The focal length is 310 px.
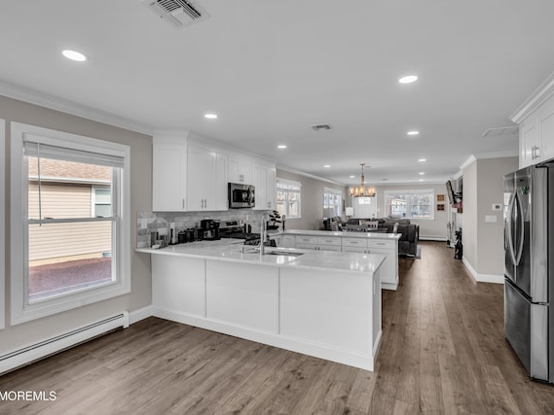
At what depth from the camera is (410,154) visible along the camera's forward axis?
5927mm

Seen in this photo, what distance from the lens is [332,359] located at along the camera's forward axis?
111 inches

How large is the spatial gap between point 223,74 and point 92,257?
2.51 meters

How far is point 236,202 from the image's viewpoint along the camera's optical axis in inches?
199

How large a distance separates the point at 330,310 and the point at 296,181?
588 cm

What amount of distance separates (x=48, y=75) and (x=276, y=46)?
183 centimetres

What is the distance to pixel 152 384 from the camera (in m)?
2.42

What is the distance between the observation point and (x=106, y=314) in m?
3.41

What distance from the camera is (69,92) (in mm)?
2709

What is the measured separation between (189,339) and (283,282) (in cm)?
121

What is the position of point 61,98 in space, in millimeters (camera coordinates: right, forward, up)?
(-2034, 2846, 1030)

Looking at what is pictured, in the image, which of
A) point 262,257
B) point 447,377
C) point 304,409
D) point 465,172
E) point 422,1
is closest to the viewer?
point 422,1

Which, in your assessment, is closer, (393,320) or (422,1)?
(422,1)

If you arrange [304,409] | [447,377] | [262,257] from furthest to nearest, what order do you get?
[262,257]
[447,377]
[304,409]

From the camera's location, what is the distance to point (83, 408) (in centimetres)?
212

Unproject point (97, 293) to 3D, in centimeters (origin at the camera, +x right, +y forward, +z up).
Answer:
(-197, 332, -94)

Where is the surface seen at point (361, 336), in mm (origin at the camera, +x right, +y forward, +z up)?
(751, 2731, -1150)

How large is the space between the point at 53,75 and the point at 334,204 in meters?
10.9

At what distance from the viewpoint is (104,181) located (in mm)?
3463

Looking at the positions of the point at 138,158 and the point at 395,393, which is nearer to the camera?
the point at 395,393

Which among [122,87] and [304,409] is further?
[122,87]

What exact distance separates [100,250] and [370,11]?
11.4ft

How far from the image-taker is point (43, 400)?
7.24ft
